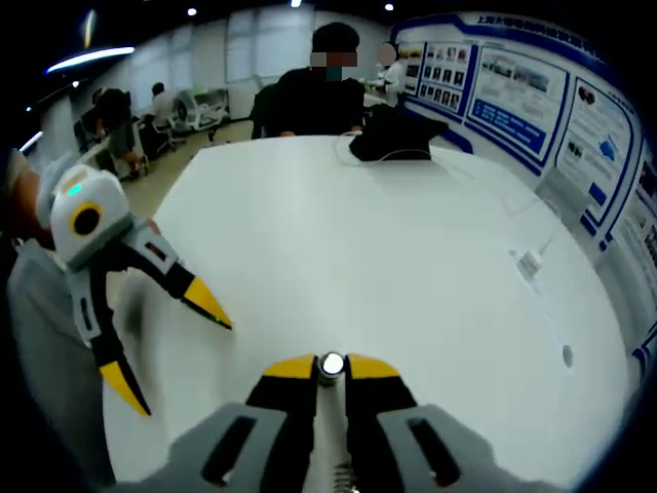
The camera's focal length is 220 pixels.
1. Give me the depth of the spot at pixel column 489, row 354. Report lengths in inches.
~6.4 in.
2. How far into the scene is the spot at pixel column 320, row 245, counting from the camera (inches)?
~9.8 in.
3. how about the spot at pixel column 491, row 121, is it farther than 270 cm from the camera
No.
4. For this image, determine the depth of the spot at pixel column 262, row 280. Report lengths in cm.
~20.9 cm.
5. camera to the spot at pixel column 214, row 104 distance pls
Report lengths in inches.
~112.0 in.
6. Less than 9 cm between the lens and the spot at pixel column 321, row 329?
No.
